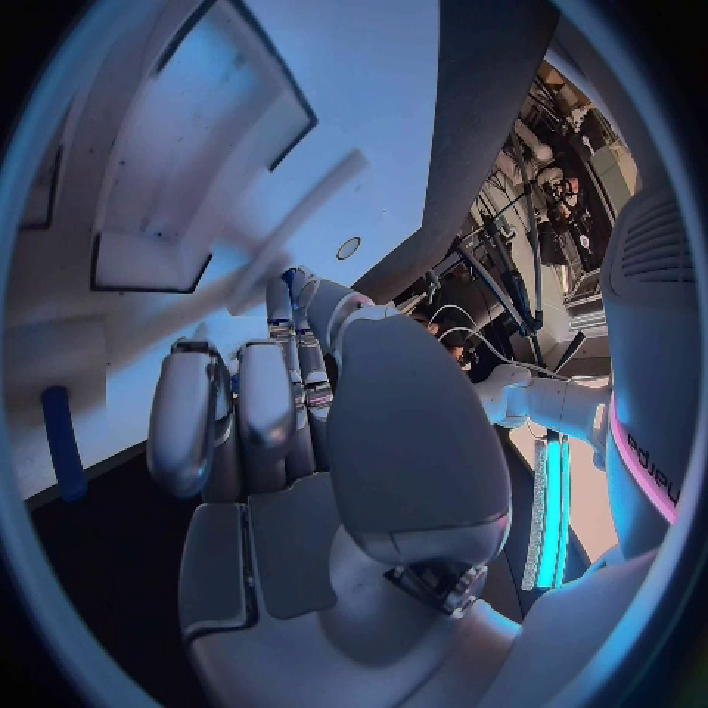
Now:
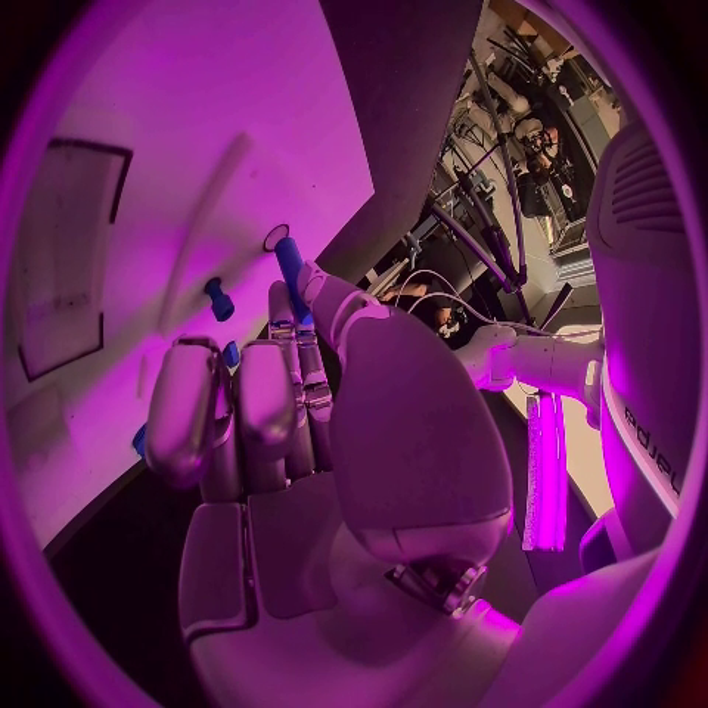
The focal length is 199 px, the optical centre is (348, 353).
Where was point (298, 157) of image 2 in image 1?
[385, 184]
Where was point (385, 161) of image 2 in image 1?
[435, 201]
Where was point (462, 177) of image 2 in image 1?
[487, 221]
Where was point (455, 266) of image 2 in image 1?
[472, 306]
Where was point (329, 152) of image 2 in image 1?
[404, 187]
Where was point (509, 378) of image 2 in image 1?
[522, 417]
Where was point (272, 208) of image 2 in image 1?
[354, 222]
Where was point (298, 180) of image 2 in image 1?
[378, 204]
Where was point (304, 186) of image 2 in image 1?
[379, 210]
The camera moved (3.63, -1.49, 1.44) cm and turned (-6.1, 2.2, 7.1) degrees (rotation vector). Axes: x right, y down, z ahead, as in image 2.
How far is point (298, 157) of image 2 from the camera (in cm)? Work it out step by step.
Same point in image 1: (385, 184)
Lens distortion: too large to triangulate
Depth ≈ 8.9 cm
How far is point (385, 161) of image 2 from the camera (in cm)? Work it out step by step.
Same point in image 1: (435, 201)
Lens distortion: too large to triangulate
Depth ≈ 16.0 cm
